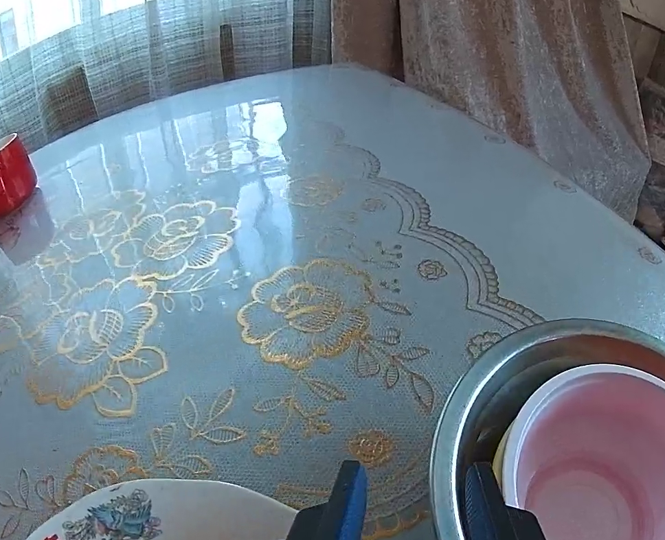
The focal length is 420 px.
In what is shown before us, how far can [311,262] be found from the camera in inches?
11.96

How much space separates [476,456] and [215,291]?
20.5 centimetres

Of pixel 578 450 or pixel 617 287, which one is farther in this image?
pixel 617 287

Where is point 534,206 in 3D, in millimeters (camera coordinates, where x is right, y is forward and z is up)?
(185, 362, 66)

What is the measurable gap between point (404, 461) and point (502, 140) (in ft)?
1.413

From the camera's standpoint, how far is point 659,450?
0.453ft

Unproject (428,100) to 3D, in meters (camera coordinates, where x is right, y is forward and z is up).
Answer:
(0.131, 0.592, 0.262)

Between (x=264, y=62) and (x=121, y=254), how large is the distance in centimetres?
78.9

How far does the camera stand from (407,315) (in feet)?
0.857

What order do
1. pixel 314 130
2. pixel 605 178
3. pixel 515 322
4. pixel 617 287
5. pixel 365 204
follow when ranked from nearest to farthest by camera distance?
pixel 515 322, pixel 617 287, pixel 365 204, pixel 314 130, pixel 605 178

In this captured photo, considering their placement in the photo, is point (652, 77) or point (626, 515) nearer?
point (626, 515)

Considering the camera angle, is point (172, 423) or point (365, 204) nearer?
point (172, 423)

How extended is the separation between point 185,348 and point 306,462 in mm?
109

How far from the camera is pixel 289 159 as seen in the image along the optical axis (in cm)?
43.5

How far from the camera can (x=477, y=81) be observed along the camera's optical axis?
81.6 cm

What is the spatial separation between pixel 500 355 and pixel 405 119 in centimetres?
42.7

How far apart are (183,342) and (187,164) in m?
0.265

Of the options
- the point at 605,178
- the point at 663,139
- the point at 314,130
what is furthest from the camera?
the point at 663,139

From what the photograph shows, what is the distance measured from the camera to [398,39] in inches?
34.48

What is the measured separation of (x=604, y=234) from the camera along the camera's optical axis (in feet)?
1.094

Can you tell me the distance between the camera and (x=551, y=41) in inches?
34.34

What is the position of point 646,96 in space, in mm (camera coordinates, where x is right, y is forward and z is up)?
(1348, 1437, 908)

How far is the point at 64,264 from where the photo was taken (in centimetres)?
33.3
